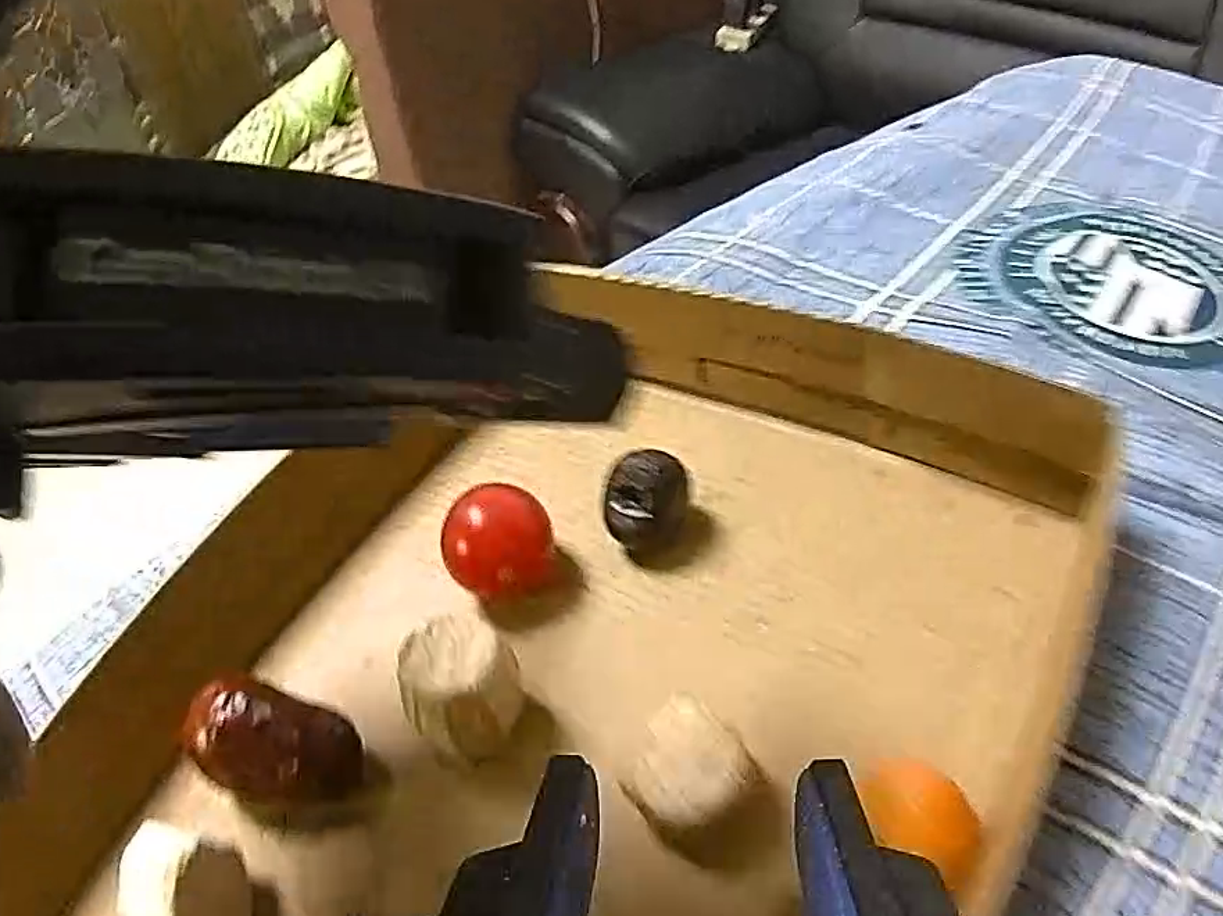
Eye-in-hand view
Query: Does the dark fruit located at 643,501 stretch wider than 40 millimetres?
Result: No
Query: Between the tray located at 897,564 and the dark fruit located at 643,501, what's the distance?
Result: About 69 millimetres
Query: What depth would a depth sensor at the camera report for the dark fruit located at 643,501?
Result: About 221 millimetres
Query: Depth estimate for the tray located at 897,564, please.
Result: About 222 millimetres
